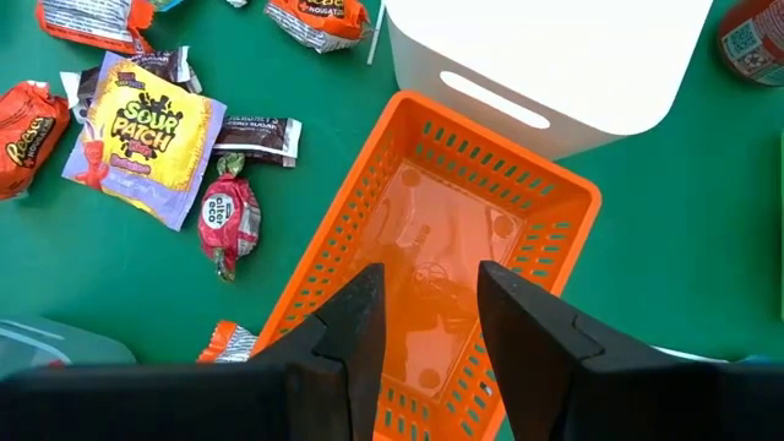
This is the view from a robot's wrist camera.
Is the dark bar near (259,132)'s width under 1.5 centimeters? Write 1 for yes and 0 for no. 0
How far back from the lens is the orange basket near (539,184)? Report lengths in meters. around 0.21 meters
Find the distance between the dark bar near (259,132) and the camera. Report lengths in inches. around 9 inches
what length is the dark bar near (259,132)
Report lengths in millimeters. around 45 millimeters
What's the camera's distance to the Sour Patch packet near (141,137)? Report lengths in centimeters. around 23 centimeters
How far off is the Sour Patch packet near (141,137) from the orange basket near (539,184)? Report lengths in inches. around 9 inches
